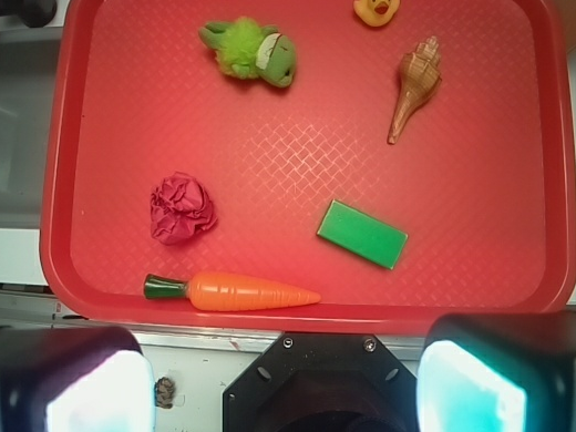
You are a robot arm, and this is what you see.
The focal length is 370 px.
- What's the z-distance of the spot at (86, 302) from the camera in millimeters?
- Looks like 280 millimeters.
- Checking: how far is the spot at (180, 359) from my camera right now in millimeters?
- About 288 millimeters from the camera.
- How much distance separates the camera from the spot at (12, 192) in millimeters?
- Estimated at 311 millimeters.
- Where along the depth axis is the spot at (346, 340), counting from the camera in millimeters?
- It's 269 millimeters away.
